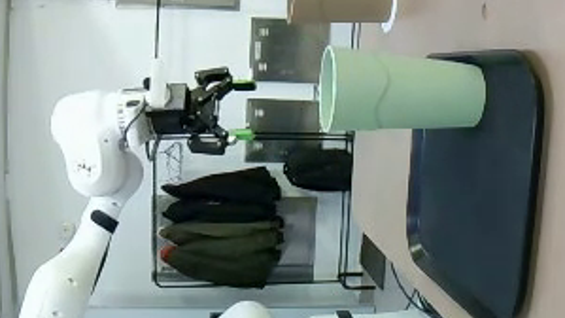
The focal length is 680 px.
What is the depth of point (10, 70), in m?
3.906
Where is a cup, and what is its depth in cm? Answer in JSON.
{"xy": [371, 91], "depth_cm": 63.4}
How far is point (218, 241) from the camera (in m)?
4.231
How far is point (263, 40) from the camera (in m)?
4.255
